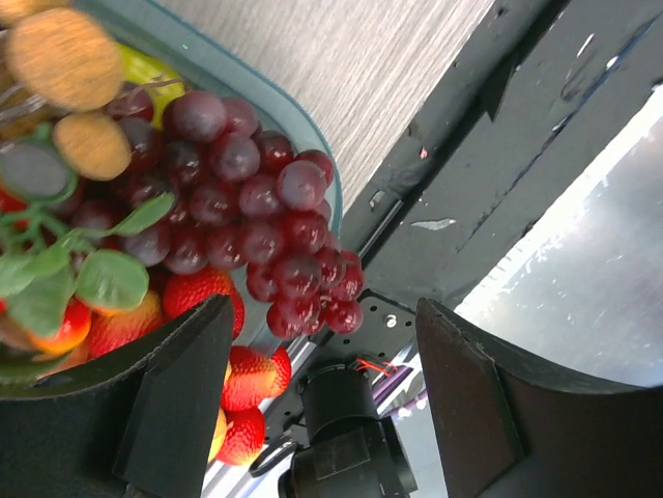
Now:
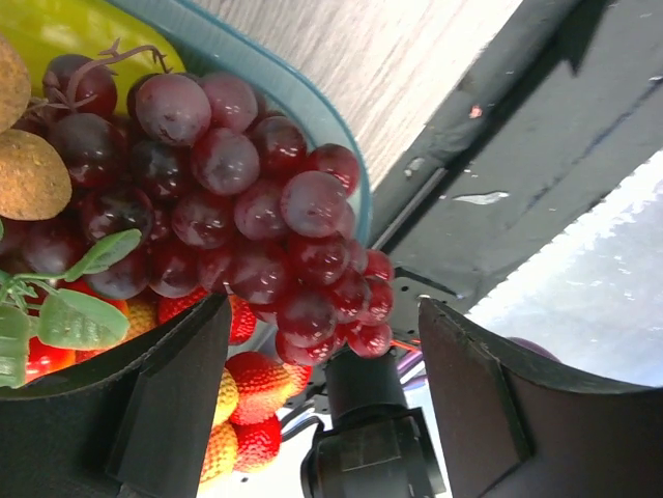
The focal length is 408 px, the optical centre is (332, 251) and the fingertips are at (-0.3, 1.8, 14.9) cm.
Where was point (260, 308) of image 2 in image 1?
[260, 271]
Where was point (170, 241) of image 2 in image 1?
[186, 225]
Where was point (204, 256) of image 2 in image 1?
[213, 234]
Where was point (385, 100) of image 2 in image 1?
[351, 138]
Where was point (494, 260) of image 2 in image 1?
[450, 282]
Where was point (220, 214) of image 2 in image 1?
[228, 198]
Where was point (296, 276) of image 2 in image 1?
[287, 245]
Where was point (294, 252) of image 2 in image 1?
[286, 227]
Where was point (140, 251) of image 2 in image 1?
[163, 227]
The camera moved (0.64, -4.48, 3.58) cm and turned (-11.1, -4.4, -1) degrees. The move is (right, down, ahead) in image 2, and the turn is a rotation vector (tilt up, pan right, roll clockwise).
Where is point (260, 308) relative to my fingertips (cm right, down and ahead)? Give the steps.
Same point in image 1: (260, 271)
Lens distortion: small
Corrected for the turn = (260, 271) rotated by (11.1, 4.4, 1) degrees = (292, 191)
Shift in y = 191 - 308 = -117 px
Pixels from centre = 191 - 251 = -60 px
Depth = (focal length * move down - pixels from centre * move ahead) / shift = (408 * (-4.48) - (-60) * 3.58) / (-117) = (-1827.84 - (-214.8)) / (-117) = -1613.04 / (-117) = 13.8 cm
Right of the camera = (x - centre x) * depth / focal length = (260 - 332) * 13.8 / 408 = -2.4 cm
Down from the camera = (y - centre y) * depth / focal length = (308 - 251) * 13.8 / 408 = 1.9 cm
From the fingertips = (right, down, depth) - fingertips = (-2.4, 1.9, 13.8) - (-0.3, 1.8, 14.9) = (-2.1, 0.1, -1.1) cm
Between the fingers? maybe
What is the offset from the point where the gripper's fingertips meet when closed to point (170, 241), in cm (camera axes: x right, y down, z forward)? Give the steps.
Same point in image 1: (186, 225)
Lens distortion: small
Corrected for the turn = (186, 225) rotated by (11.1, 4.4, 1) degrees = (218, 143)
Shift in y = 143 - 241 = -98 px
Pixels from centre = 143 - 251 = -108 px
Depth = (focal length * move down - pixels from centre * move ahead) / shift = (408 * (-4.48) - (-108) * 3.58) / (-98) = (-1827.84 - (-386.64)) / (-98) = -1441.2 / (-98) = 14.7 cm
Right of the camera = (x - centre x) * depth / focal length = (170 - 332) * 14.7 / 408 = -5.8 cm
Down from the camera = (y - centre y) * depth / focal length = (241 - 251) * 14.7 / 408 = -0.4 cm
From the fingertips = (right, down, depth) - fingertips = (-5.8, -0.4, 14.7) - (-0.3, 1.8, 14.9) = (-5.5, -2.2, -0.2) cm
Between the fingers? no
